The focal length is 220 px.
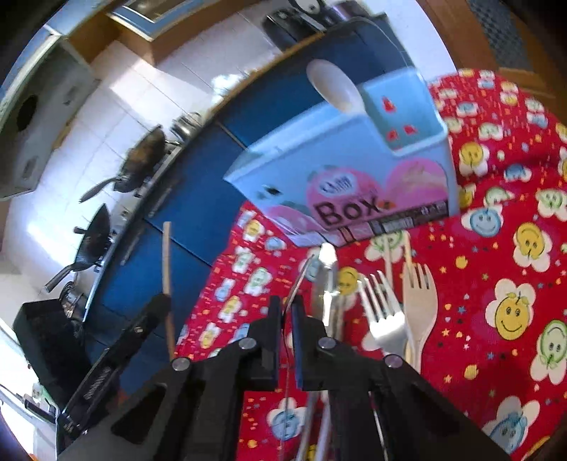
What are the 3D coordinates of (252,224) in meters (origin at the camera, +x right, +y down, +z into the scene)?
(-0.052, -0.037, 0.359)

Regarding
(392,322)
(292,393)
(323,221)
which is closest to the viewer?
(392,322)

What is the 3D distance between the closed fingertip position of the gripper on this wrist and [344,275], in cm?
7.5

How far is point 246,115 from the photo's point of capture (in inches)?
23.79

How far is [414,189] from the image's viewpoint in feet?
0.442

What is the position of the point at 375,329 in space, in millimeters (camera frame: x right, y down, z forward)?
(61, 56, 129)

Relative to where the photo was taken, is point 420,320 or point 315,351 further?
point 420,320

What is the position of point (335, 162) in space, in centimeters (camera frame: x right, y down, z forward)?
(3.5, -5.8, 13.8)

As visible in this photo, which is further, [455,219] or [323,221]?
[323,221]

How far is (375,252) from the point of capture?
0.173 metres

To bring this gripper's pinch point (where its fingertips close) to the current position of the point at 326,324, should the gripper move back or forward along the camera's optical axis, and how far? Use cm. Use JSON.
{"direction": "forward", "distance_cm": 3.1}

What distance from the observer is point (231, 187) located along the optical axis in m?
0.674

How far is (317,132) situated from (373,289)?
11.8 cm

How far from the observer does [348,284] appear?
0.573 ft

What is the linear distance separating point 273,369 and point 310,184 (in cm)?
13.2

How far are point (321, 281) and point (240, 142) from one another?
60.1 centimetres

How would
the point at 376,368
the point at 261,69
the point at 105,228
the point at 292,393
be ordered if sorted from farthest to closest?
1. the point at 105,228
2. the point at 261,69
3. the point at 292,393
4. the point at 376,368

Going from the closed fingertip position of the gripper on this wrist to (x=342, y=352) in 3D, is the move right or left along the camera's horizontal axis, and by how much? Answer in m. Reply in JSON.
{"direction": "right", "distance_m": 0.021}

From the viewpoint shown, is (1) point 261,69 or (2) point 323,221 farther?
(1) point 261,69

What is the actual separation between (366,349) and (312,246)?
0.126 meters

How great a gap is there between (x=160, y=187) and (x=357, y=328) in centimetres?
65.3

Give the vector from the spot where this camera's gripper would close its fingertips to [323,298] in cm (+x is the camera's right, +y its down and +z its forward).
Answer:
(3.2, 0.8, 5.0)

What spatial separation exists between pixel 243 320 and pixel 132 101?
4.060ft

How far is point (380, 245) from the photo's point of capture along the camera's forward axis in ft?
0.570

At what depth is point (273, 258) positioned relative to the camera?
10.60 inches

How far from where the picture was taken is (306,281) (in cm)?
20.8

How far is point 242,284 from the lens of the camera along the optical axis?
0.930ft
